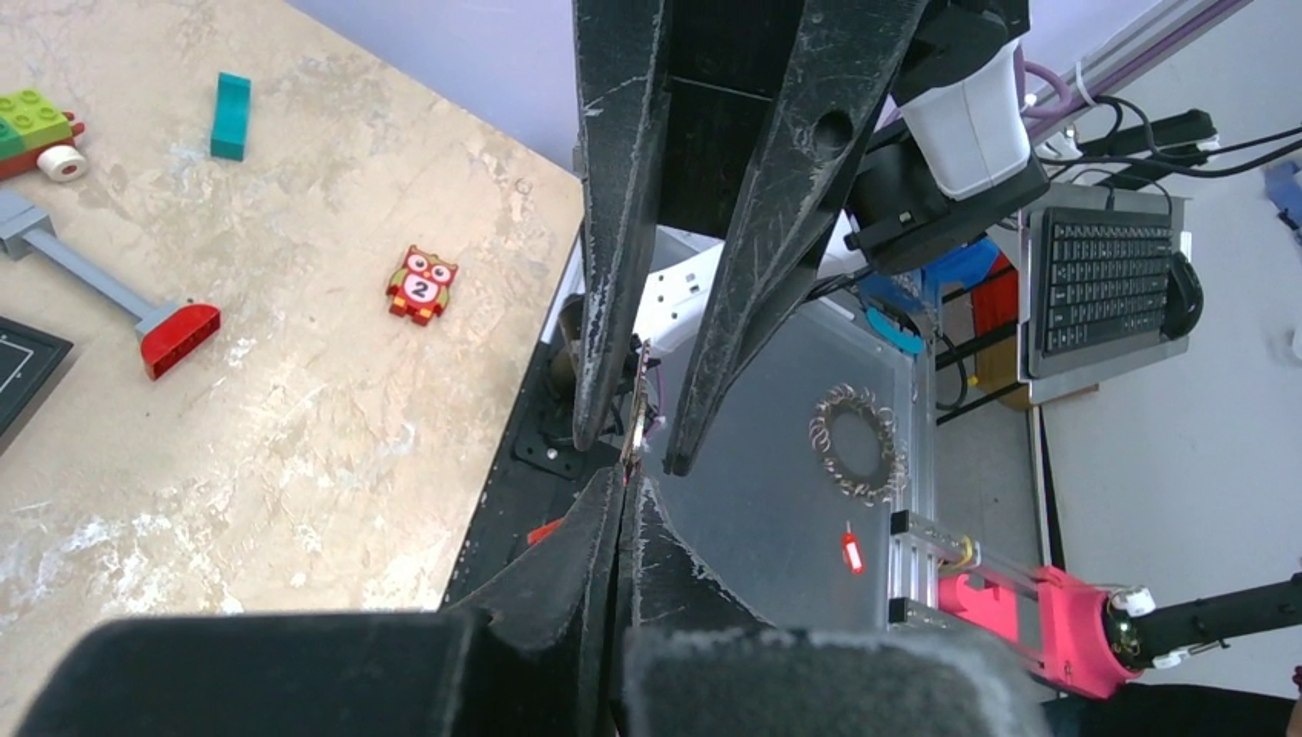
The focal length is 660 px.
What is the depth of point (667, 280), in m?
0.53
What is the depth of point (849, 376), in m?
0.92
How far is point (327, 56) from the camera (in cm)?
68.4
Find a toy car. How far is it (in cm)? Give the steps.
Position in the image: (39, 129)
Edge pixels: (43, 97), (43, 171)
Apparent size = 171 - 97 = 74 px
True size ≈ 5.3 cm
Distance = focal length · true size / apparent size = 660 · 5.3 / 74 = 47.3 cm
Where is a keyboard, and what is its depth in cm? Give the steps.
Position in the image: (1104, 249)
Edge pixels: (1098, 345), (1107, 210)
Apparent size = √((1107 - 1098)² + (345 - 210)²) = 135 px
True size ≈ 13.1 cm
Distance = focal length · true size / apparent size = 660 · 13.1 / 135 = 64.0 cm
